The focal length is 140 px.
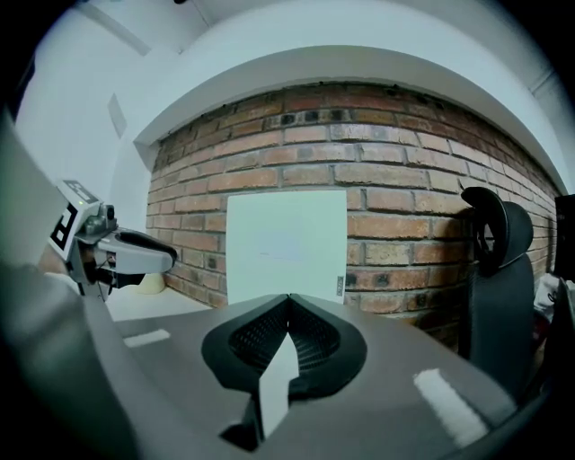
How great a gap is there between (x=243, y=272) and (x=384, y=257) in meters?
0.297

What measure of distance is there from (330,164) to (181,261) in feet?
1.802

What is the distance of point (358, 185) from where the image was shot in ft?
0.902

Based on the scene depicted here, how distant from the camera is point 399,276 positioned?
0.802ft

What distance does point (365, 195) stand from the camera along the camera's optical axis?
0.887 feet

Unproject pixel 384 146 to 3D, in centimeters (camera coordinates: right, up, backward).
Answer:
(22.7, 19.5, -25.9)

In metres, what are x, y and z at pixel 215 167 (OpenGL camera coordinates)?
(-0.234, 0.188, -0.371)

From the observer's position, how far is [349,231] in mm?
276

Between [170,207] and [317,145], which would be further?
[170,207]

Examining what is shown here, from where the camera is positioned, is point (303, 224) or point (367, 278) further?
point (367, 278)

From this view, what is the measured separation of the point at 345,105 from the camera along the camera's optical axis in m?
0.280

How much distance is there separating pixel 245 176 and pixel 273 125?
0.551 ft

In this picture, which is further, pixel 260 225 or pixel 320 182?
pixel 320 182

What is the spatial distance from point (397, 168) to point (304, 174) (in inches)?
8.77

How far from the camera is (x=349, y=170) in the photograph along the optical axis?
0.915 ft

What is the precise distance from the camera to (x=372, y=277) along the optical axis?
26.0 cm

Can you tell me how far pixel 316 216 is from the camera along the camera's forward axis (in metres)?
0.229

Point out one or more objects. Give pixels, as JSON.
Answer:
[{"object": "black chair", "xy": [499, 269]}]
